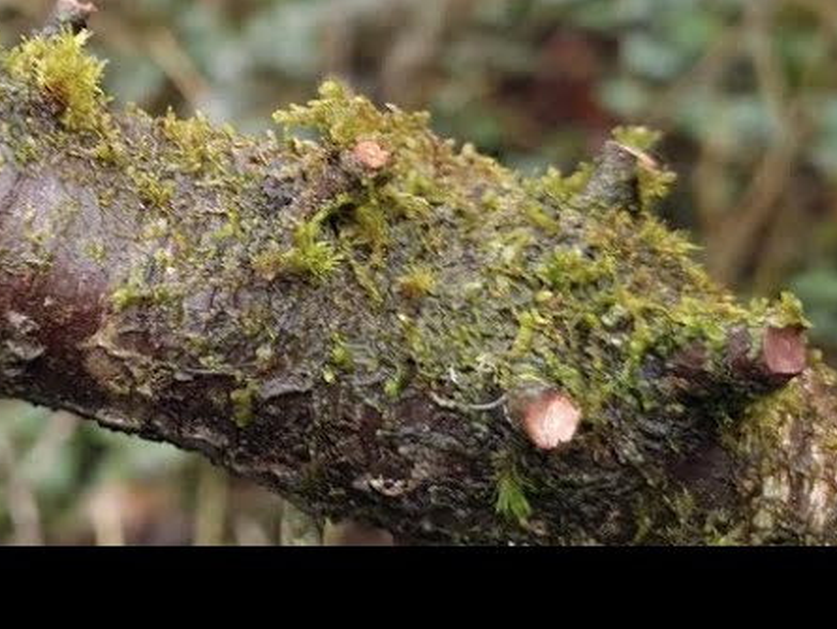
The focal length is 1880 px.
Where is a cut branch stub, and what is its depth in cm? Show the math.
Location: (745, 360)
Opposite edges: (674, 373), (807, 349)
Size in pixels = √((807 - 674)² + (373 - 349)²) = 135 px
Physical size ≈ 1.9 cm
Distance = focal length × physical size / size in pixels = 1880 × 1.9 / 135 = 26.5 cm
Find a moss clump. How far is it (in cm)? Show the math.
Location: (348, 117)
Opposite edges: (275, 112), (426, 125)
Size in pixels = √((426 - 275)² + (125 - 112)²) = 152 px
Physical size ≈ 2.2 cm
Distance = focal length × physical size / size in pixels = 1880 × 2.2 / 152 = 27.2 cm
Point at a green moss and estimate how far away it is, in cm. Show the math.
Location: (63, 76)
Opposite edges: (29, 40), (102, 123)
Size in pixels = √((102 - 29)² + (123 - 40)²) = 111 px
Physical size ≈ 1.6 cm
Distance = focal length × physical size / size in pixels = 1880 × 1.6 / 111 = 27.1 cm
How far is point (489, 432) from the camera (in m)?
0.27
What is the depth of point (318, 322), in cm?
27.0
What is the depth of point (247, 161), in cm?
27.9
